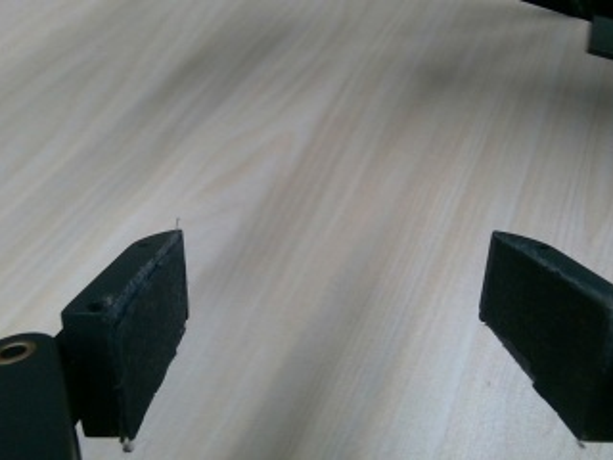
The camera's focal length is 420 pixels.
Seen from the camera, point 610,77 lies at a depth of 0.285 m.
The camera sees point 368,391 at a depth of 0.175 m.
Relative to the camera, point 27,204 sits at a depth of 0.213 m.
From the viewpoint of this photo, point 579,206 is 0.229 m away.
Out of point 138,386 and point 278,45, closest to the camera is point 138,386.
The distance from the camera to point 443,317 is 0.193 m.
